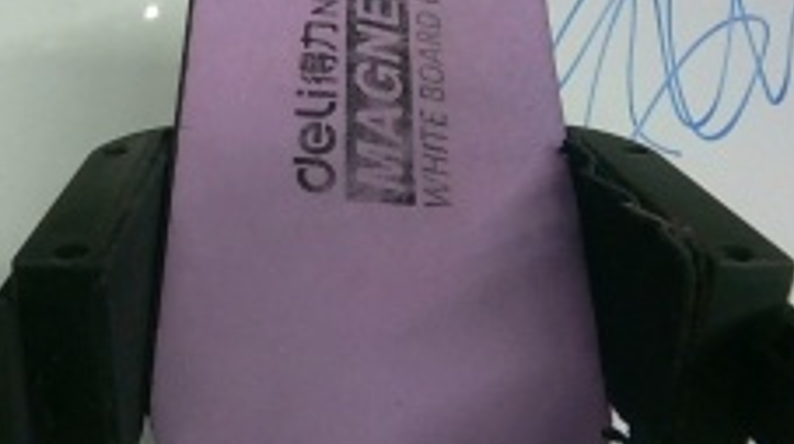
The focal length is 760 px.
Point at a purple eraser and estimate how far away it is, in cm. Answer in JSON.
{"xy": [379, 375], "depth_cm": 8.0}
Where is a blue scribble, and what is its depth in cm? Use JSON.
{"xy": [697, 78], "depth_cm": 22.5}
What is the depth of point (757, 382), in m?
0.07
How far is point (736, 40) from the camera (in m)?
0.24
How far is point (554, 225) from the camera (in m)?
0.09
